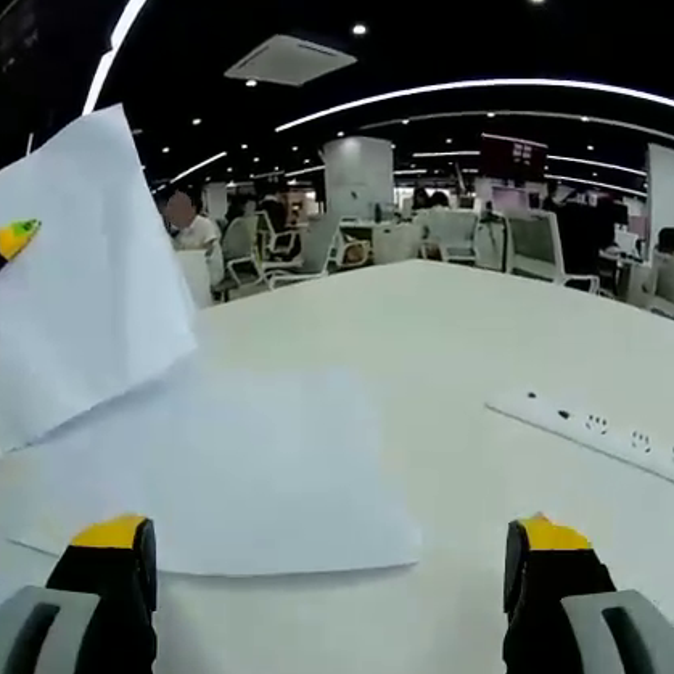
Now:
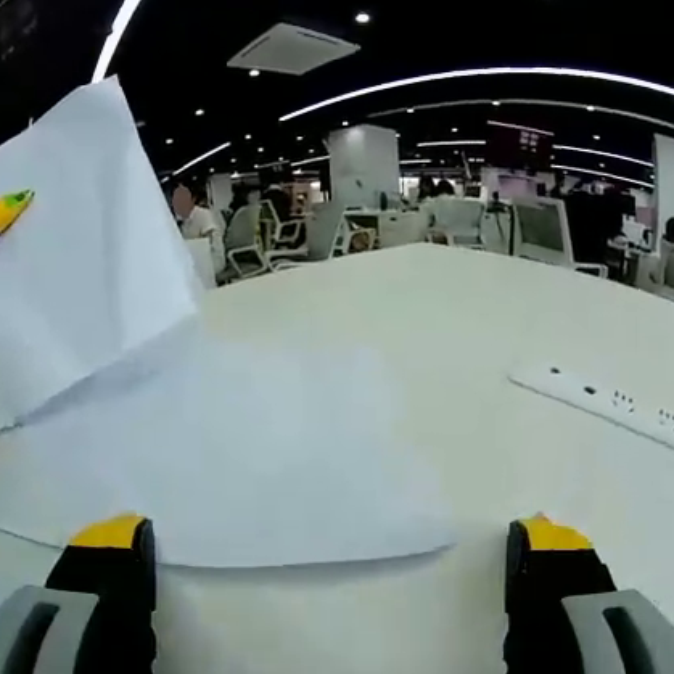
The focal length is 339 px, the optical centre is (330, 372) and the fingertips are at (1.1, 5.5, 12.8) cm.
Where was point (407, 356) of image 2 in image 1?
[393, 381]
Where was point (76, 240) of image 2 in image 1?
[83, 271]
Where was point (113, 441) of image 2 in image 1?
[119, 462]
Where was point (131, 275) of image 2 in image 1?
[135, 306]
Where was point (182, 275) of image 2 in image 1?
[182, 306]
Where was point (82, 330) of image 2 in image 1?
[89, 359]
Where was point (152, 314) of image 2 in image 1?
[155, 345]
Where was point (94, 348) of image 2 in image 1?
[100, 375]
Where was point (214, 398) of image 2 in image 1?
[215, 422]
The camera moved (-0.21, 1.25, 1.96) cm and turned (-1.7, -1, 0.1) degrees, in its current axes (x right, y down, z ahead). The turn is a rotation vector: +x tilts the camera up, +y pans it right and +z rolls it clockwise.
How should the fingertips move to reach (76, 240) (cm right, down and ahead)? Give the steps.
Same point in image 1: (83, 271)
Lens distortion: too large to triangulate
Depth by eye: about 19.2 cm
Right of the camera: about -19.6 cm
Down from the camera: about -10.2 cm
Offset = (right, down, depth) - fingertips = (-19.6, -10.2, 19.2) - (1.1, 5.5, 12.8) = (-20.7, -15.7, 6.4) cm
Between the fingers? no
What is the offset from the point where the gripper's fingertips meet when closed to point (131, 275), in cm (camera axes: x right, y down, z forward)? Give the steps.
Same point in image 1: (135, 306)
Lens distortion: too large to triangulate
Depth by eye: about 21.6 cm
Right of the camera: about -15.0 cm
Down from the camera: about -7.3 cm
Offset = (right, down, depth) - fingertips = (-15.0, -7.3, 21.6) - (1.1, 5.5, 12.8) = (-16.1, -12.8, 8.8) cm
Between the fingers? no
